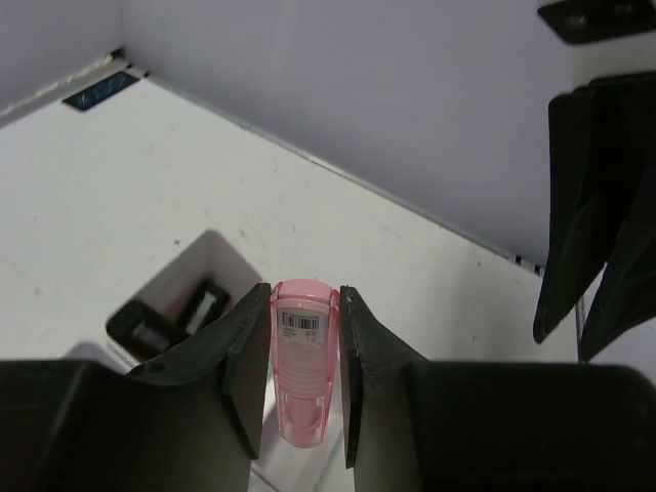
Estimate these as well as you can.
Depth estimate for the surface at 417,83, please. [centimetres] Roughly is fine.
~49 cm
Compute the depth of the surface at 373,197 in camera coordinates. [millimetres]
~537 mm
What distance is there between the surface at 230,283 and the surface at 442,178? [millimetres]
~371 mm
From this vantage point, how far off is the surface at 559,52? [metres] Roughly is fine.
~0.42 m
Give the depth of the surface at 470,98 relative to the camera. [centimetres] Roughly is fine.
~48 cm
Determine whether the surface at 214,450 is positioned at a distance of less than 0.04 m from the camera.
no
